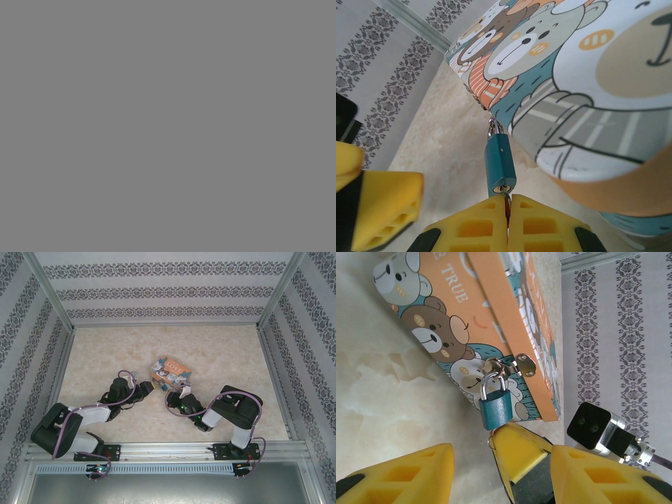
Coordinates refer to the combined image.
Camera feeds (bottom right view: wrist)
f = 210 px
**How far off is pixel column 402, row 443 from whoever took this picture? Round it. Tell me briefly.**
Somewhere near 6 inches.

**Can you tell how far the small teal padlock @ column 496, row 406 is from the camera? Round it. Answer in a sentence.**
It's 6 inches away.

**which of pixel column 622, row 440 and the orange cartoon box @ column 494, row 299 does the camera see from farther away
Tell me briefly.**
Looks like pixel column 622, row 440.

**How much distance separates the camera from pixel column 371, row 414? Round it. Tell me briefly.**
Roughly 5 inches.

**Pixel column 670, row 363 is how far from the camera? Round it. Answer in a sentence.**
I'd estimate 24 inches.

